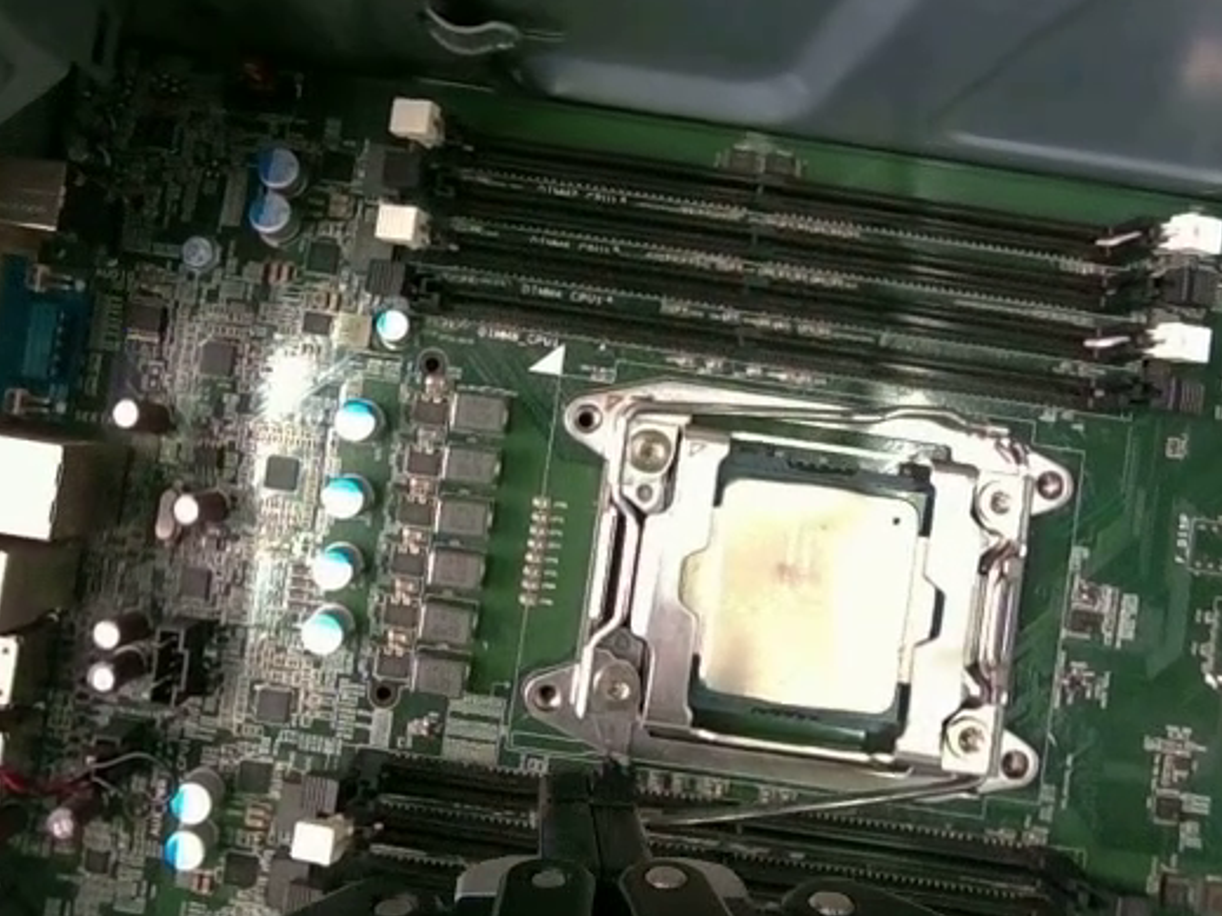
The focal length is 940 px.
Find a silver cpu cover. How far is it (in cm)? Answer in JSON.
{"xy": [797, 625], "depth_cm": 17.9}
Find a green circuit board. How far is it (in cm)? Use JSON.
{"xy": [1147, 578], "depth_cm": 18.7}
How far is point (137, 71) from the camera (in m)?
0.19
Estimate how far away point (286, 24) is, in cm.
17.2
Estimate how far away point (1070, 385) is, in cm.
18.5
